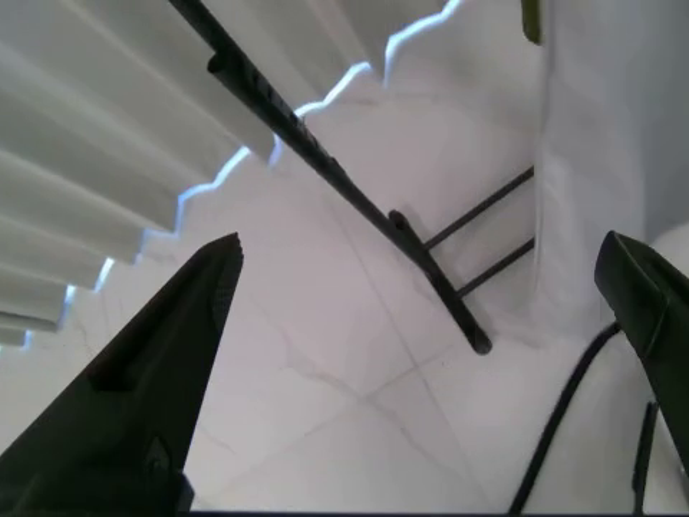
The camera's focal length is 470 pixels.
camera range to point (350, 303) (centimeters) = 114.1
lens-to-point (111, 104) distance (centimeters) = 115.2
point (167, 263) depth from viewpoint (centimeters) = 145.6
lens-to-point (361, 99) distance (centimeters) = 134.5
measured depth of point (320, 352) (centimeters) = 113.4
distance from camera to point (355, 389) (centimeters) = 106.7
